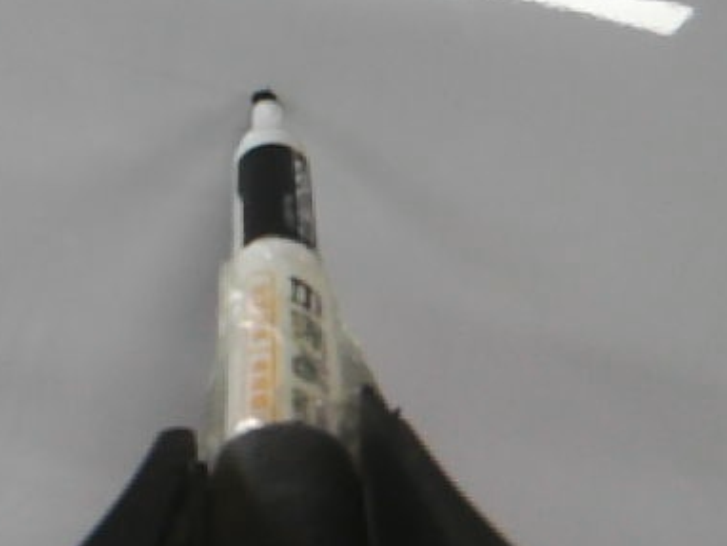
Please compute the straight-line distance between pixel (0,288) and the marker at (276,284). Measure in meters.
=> Around 0.10 m
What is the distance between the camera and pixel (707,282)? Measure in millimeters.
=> Around 201 mm
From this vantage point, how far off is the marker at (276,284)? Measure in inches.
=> Around 6 in
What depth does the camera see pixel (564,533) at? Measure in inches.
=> Around 8 in
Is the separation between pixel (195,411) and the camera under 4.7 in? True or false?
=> False
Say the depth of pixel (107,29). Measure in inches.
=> Around 8 in
